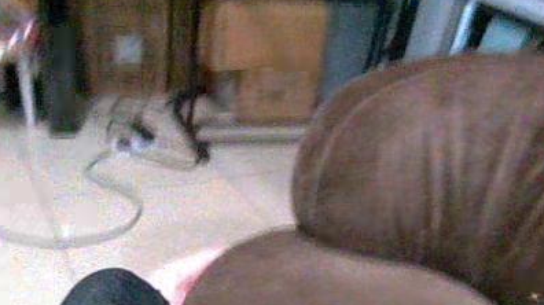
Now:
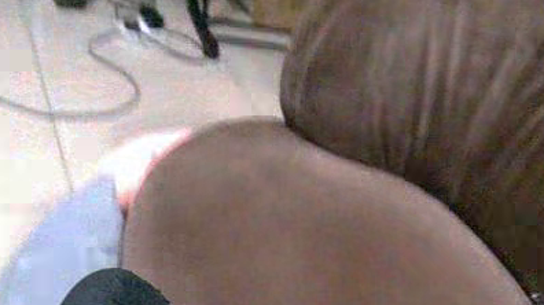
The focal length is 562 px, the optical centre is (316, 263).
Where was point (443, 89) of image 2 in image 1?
[450, 183]
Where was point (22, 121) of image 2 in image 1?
[32, 254]
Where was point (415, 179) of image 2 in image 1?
[436, 268]
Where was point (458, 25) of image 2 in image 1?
[455, 122]
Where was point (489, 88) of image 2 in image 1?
[495, 176]
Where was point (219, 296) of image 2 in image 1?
out of view
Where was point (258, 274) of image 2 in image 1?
out of view
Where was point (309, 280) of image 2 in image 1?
out of view
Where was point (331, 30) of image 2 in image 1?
[337, 143]
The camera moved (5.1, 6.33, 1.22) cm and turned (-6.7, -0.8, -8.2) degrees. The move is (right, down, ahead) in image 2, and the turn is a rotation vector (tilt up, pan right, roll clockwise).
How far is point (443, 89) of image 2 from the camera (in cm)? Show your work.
Same point in image 1: (450, 183)
Lens distortion: small
Without the rotation = (450, 183) rotated by (6.7, 0.8, 8.2) degrees = (476, 136)
Parallax in y = 136 − 89 = 47 px
Pixels from centre = 136 − 263 = -127 px
Depth = (focal length × move down − pixels from centre × move ahead) / parallax = (562 × 6.33 − (-127) × 1.22) / 47 = (3557.46 − (-154.94)) / 47 = 3712.4 / 47 = 79.0 cm
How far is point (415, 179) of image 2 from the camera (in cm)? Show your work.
Same point in image 1: (436, 268)
Lens distortion: small
Without the rotation = (436, 268) rotated by (6.7, 0.8, 8.2) degrees = (447, 220)
Parallax in y = 220 − 179 = 41 px
Pixels from centre = 220 − 263 = -43 px
Depth = (focal length × move down − pixels from centre × move ahead) / parallax = (562 × 6.33 − (-43) × 1.22) / 41 = (3557.46 − (-52.46)) / 41 = 3609.92 / 41 = 88.0 cm
